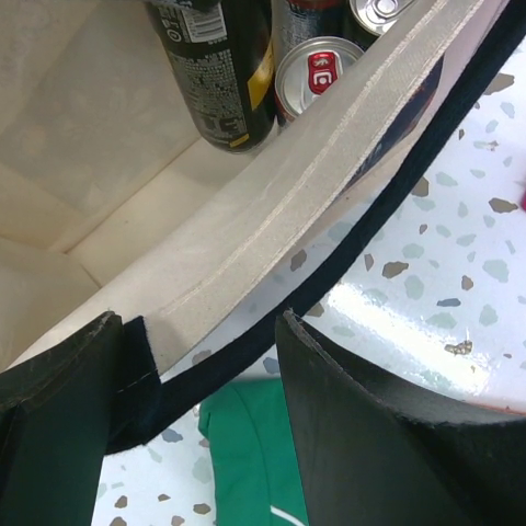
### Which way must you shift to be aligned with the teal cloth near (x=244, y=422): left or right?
right

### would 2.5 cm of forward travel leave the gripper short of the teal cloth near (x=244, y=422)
Yes

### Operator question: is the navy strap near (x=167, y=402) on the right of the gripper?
No

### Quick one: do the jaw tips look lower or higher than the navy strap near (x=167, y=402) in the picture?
Higher

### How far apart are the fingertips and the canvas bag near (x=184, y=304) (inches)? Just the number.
0.5

